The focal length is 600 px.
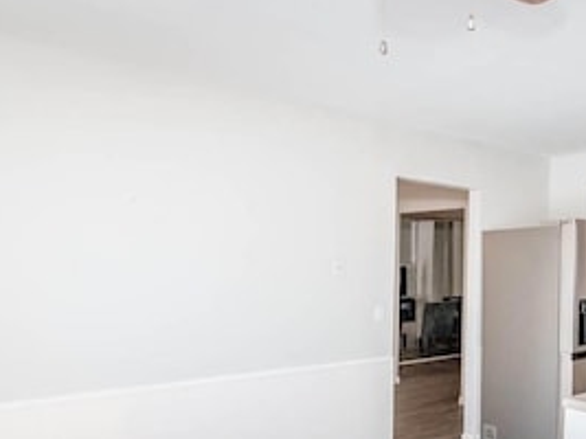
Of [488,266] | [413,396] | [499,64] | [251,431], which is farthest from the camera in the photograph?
[413,396]

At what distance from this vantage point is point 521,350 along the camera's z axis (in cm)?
427

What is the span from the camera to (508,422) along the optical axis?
14.0ft

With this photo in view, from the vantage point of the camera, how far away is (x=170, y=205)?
11.0ft

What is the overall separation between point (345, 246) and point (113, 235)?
1433mm

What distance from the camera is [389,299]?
162 inches

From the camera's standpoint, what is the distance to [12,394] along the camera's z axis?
9.54ft

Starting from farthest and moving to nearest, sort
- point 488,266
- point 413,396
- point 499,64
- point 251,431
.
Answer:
point 413,396 → point 488,266 → point 251,431 → point 499,64

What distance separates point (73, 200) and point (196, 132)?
2.40 ft

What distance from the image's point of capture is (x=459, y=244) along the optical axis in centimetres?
854

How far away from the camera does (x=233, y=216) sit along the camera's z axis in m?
3.53

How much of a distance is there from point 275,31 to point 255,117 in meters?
0.96

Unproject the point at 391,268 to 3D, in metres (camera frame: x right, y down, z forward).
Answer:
(0.70, 0.35, 4.09)

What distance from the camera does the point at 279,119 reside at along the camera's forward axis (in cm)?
374

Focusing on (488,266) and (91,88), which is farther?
(488,266)

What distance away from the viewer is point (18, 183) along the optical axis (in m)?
2.99

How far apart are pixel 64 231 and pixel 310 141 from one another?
1.51m

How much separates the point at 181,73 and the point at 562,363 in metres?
3.14

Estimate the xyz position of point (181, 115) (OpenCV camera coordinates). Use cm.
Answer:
(-55, -52, 341)

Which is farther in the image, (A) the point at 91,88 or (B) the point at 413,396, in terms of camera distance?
(B) the point at 413,396

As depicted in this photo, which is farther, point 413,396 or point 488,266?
point 413,396

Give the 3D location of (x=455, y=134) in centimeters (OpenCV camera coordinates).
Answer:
(122, -61, 443)

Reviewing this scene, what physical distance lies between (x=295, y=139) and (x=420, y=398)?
11.9 feet
